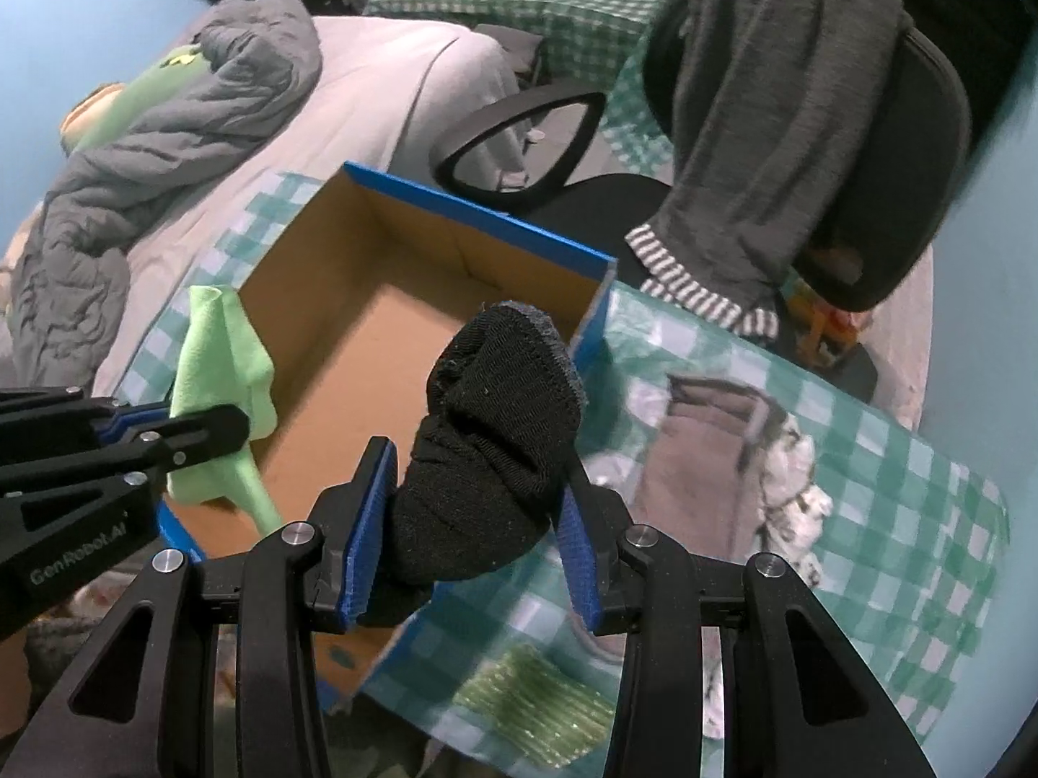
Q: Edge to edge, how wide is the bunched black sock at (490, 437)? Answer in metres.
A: 0.038 metres
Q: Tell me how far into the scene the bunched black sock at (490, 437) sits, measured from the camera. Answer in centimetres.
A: 10.1 centimetres
